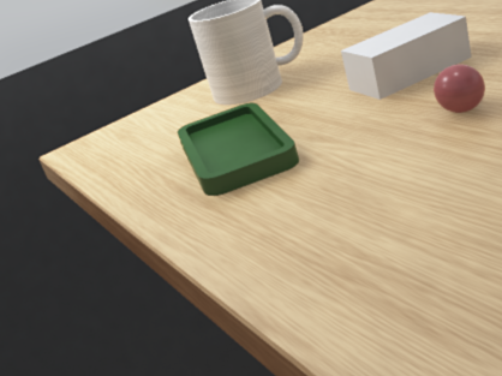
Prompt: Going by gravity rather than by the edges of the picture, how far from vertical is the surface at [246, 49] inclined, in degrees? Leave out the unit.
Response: 0

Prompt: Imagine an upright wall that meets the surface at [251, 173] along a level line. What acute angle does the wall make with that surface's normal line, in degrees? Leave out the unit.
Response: 90

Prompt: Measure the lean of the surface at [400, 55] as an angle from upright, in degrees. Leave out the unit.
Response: 0

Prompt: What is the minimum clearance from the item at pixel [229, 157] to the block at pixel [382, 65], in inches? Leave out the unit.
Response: 3.7

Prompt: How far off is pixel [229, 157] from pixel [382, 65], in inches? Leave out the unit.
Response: 6.7

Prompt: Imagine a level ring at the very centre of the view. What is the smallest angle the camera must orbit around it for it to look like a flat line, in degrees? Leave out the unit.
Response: 27

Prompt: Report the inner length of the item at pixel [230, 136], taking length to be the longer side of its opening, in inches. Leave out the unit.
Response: 5.0

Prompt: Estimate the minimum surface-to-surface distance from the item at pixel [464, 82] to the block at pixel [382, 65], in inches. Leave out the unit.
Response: 2.6

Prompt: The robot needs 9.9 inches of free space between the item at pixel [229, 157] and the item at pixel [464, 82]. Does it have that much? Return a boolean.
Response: False

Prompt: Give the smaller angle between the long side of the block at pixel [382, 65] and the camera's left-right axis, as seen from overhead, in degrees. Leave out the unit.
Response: 26

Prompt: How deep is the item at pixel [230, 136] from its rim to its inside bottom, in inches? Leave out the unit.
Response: 0.3

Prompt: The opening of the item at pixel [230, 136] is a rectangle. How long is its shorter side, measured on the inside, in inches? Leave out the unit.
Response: 2.7

